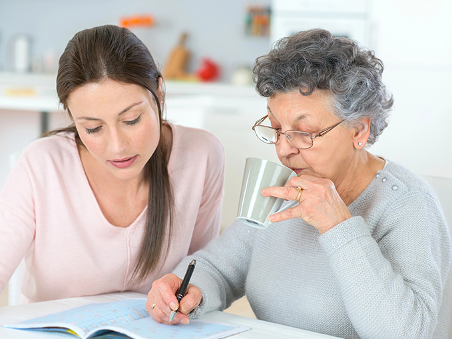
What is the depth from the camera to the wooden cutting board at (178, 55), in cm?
511.7
